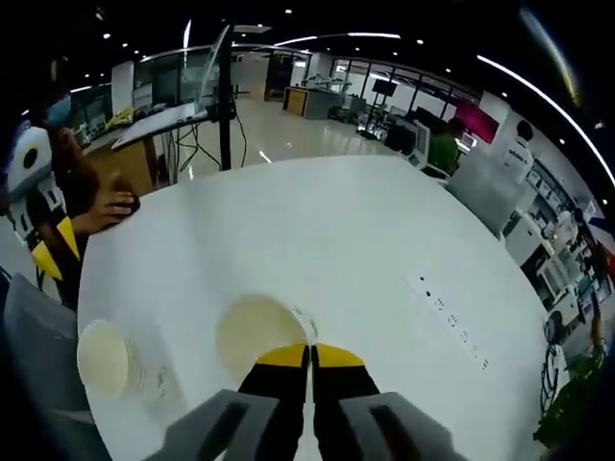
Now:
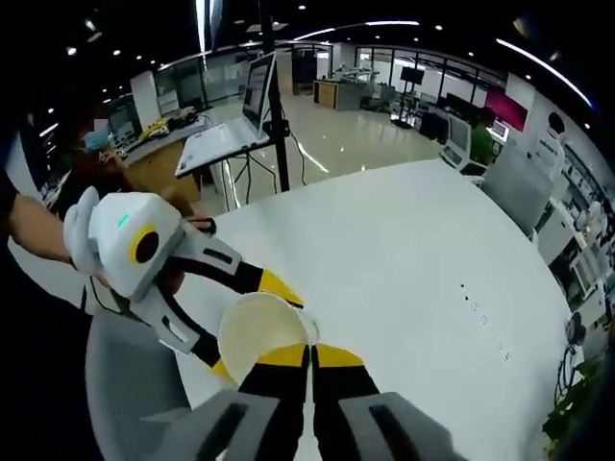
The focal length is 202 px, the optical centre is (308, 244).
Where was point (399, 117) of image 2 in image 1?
[365, 128]
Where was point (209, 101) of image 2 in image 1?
[182, 99]
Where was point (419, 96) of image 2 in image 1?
[389, 109]
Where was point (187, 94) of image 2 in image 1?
[162, 90]
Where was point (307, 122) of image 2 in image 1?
[273, 128]
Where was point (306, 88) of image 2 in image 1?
[277, 95]
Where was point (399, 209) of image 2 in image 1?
[344, 194]
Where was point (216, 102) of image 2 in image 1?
[188, 101]
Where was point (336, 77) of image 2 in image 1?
[309, 85]
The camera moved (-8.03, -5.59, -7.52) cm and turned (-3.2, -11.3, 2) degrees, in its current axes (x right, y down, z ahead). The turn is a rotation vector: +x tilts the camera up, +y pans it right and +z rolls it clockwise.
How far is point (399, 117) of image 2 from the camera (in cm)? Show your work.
Same point in image 1: (365, 128)
Lens distortion: too large to triangulate
Depth by eye ≈ 345.0 cm
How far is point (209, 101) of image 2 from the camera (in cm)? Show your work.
Same point in image 1: (182, 99)
Lens distortion: too large to triangulate
Depth by eye ≈ 430.9 cm
